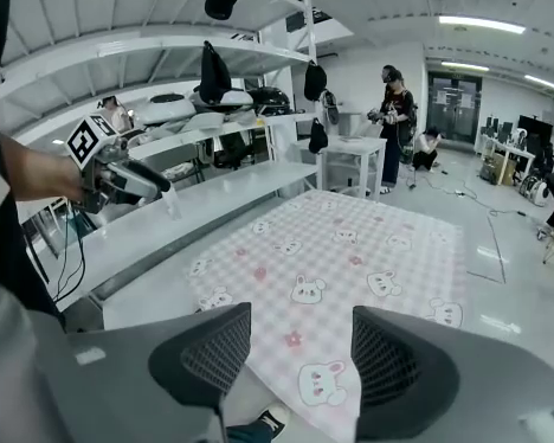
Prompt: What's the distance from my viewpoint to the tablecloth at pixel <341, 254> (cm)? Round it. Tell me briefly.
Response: In this image, the depth of the tablecloth at pixel <341, 254> is roughly 49 centimeters.

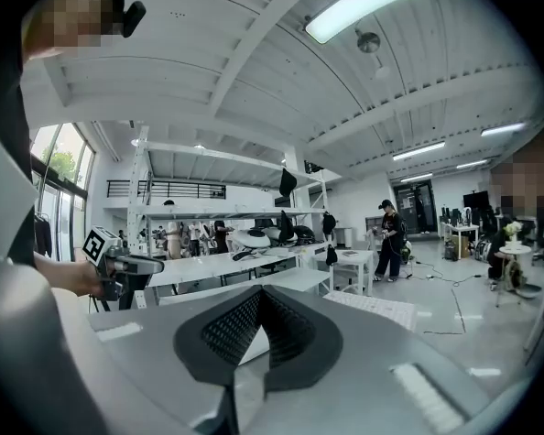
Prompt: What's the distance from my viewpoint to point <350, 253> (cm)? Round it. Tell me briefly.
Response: In this image, the depth of point <350, 253> is roughly 194 centimeters.

